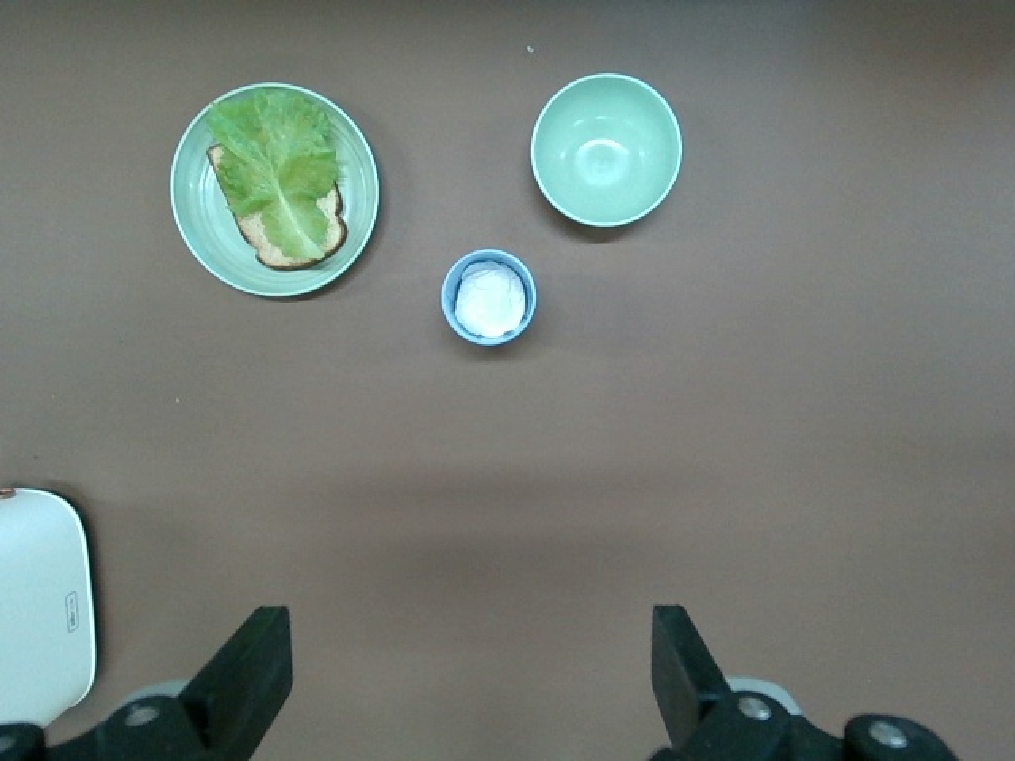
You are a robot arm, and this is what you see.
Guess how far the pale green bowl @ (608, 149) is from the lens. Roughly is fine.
59 centimeters

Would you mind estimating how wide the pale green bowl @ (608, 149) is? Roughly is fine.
13 centimeters

